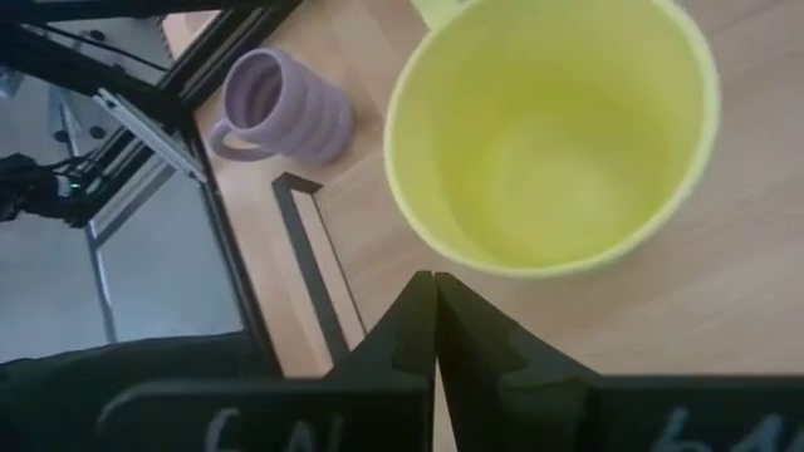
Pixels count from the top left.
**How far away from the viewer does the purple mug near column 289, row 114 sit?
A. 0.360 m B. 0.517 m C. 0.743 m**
A.

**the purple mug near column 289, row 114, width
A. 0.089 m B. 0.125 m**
A.

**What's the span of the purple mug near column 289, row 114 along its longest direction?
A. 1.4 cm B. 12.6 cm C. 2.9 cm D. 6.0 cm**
B.

